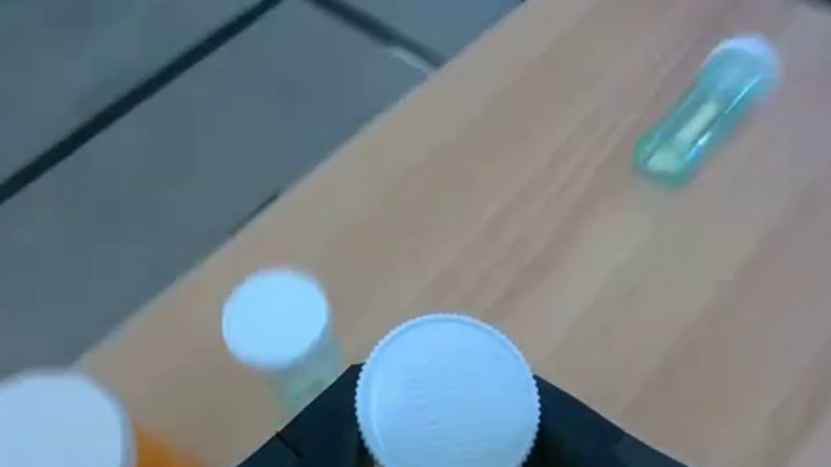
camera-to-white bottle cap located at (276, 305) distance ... 13.7 centimeters
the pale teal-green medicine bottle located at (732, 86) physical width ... 2.5 centimeters
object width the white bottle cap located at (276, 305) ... 2.6 centimeters
